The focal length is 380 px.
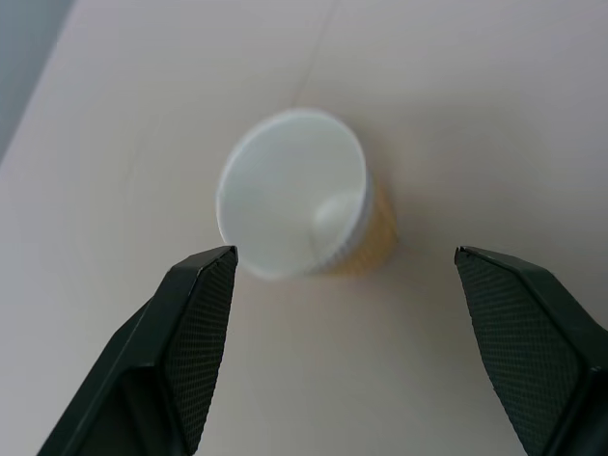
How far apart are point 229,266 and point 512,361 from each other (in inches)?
2.60

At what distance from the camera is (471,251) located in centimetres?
9.6

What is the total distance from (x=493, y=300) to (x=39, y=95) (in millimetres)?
578

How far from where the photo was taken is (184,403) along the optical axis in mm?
67

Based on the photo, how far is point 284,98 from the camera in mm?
281

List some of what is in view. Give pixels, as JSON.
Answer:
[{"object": "loose cup", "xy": [296, 194]}]

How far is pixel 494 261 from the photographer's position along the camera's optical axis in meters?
0.084

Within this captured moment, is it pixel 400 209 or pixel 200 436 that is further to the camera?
pixel 400 209

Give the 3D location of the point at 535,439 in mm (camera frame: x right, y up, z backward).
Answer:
(43, -39, -69)

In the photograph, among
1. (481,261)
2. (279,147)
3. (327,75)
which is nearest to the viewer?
(481,261)

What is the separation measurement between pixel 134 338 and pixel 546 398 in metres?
0.072

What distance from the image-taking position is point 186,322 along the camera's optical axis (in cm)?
6.6

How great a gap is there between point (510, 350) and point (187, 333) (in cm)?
6.4

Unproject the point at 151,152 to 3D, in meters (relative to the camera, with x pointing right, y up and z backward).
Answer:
(-0.138, 0.068, -0.343)

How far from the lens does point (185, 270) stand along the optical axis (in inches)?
3.01

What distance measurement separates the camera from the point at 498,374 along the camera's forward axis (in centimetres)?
8.1

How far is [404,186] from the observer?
22.4cm

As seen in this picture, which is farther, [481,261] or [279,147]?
[279,147]
